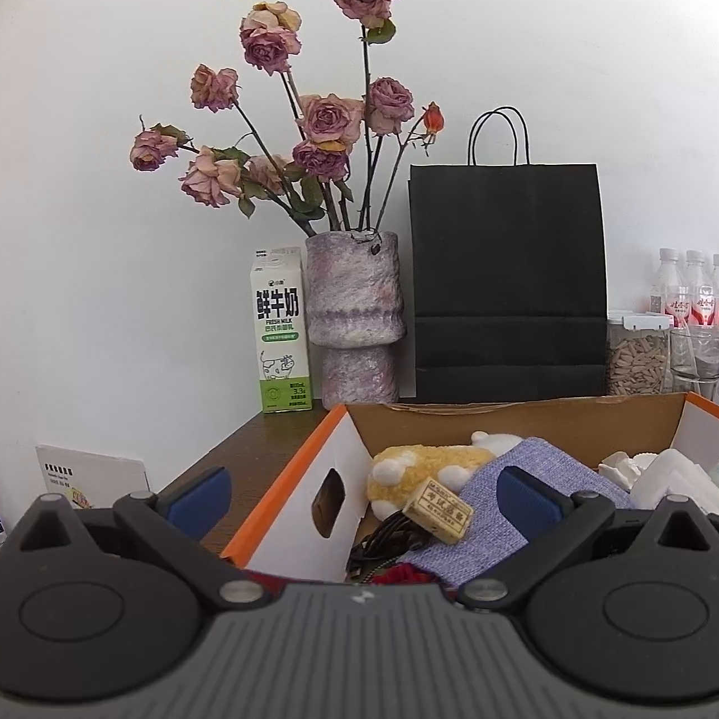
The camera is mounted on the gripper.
Q: If you average the pixel positions of the yellow tag at (x=431, y=505) and the white bottle at (x=670, y=291), is the result to the left or right of the white bottle at (x=670, y=291)?
A: left
Q: Which side of the white bottle at (x=670, y=291), right or left in the image, would need padding to protect it from a sideways knock against the yellow tag at (x=431, y=505)?
A: left
Q: A scan reads the image's pixels row by row starting from the top. Which does it reach first, the white bottle at (x=670, y=291) or the yellow tag at (x=431, y=505)?
A: the white bottle
